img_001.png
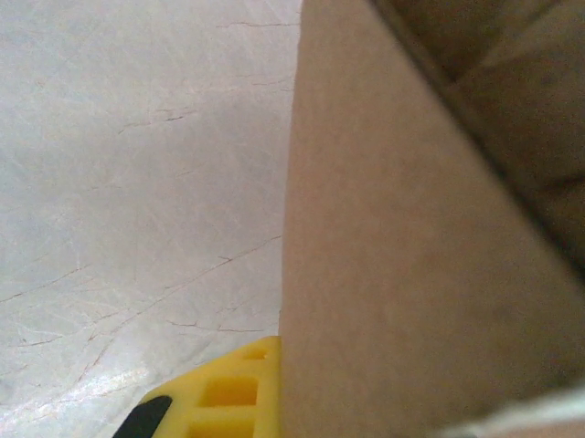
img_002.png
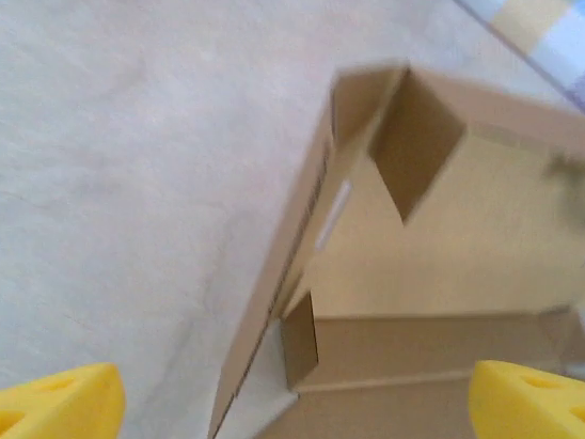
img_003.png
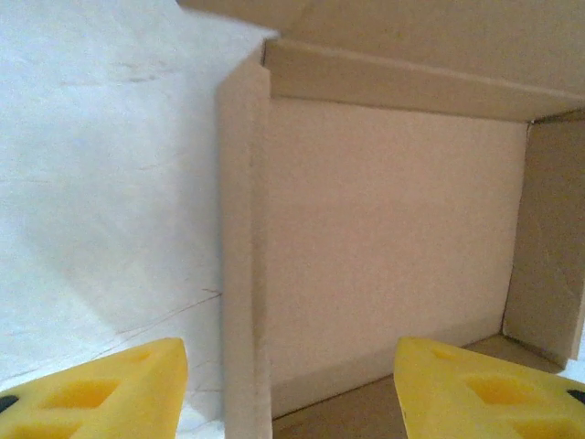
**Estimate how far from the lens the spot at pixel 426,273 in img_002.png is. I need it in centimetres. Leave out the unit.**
22.4

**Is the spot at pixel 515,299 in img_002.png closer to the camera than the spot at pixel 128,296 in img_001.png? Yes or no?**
no

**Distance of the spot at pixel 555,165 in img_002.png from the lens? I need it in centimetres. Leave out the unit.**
18.7

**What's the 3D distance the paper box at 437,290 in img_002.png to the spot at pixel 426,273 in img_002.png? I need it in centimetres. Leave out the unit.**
2.2

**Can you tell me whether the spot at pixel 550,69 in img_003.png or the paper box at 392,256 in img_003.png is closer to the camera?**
spot at pixel 550,69 in img_003.png

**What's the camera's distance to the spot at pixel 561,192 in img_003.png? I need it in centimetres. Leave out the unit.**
19.8

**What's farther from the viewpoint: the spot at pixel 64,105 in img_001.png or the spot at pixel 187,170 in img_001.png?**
spot at pixel 187,170 in img_001.png

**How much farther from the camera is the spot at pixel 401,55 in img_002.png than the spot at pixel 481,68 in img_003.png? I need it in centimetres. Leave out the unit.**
36.0

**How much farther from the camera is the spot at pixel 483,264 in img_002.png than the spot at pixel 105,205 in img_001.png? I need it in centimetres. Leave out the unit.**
7.1

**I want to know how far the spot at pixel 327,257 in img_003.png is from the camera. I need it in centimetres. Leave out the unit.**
15.5

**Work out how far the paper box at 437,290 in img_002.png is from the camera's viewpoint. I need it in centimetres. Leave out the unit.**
23.9

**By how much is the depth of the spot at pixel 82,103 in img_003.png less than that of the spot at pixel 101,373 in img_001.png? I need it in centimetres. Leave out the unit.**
6.0

